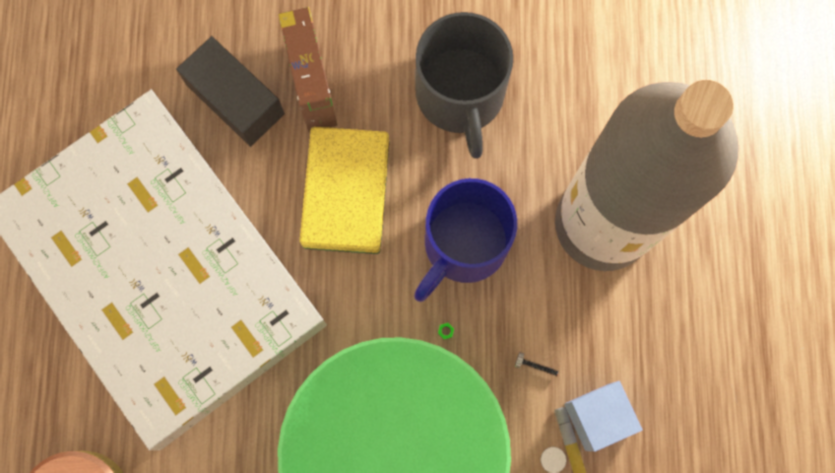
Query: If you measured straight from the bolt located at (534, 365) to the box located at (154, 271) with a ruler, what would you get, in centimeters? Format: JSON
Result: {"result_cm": 33.2}
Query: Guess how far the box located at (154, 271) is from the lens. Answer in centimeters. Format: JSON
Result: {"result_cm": 81.1}
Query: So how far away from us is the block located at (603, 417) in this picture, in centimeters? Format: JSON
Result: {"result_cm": 78.5}
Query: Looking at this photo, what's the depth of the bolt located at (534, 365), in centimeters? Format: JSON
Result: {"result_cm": 82.7}
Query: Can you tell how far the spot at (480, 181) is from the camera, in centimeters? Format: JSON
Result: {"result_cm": 79.0}
